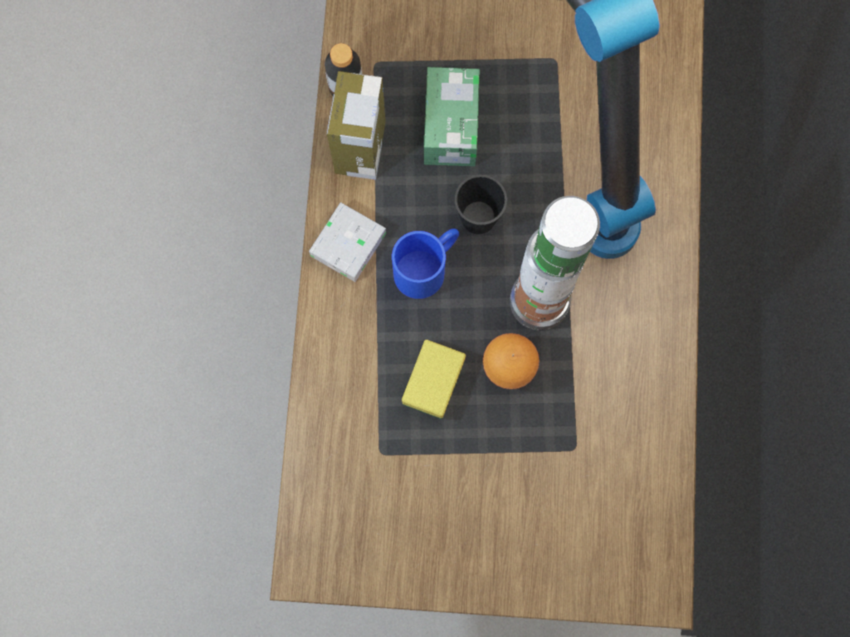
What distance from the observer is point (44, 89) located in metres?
2.545

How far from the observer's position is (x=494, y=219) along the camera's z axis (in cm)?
173.5

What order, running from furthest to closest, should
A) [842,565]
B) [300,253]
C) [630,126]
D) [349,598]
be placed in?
[300,253] > [349,598] > [630,126] > [842,565]

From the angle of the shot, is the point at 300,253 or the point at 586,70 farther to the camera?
the point at 300,253

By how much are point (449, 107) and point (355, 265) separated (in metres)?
0.262

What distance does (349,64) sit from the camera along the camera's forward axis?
69.82 inches

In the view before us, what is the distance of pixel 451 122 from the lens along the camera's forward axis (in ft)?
5.835

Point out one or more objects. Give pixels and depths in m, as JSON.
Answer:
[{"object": "cup", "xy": [480, 203], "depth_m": 1.821}, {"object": "box", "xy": [451, 116], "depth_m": 1.780}]

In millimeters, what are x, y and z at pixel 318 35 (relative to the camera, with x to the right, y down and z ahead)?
(-219, -583, 2573)

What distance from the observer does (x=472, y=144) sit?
5.809ft

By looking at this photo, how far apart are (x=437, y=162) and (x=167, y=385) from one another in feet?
2.786

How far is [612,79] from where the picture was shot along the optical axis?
57.02 inches

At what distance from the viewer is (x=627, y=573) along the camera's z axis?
1.704m

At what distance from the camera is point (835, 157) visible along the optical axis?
1554mm

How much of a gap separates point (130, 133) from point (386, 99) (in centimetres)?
85.2

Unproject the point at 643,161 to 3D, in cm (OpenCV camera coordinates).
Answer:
(32.2, -23.2, 184.1)

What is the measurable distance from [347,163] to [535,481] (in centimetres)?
52.2

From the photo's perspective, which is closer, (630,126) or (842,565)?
(842,565)
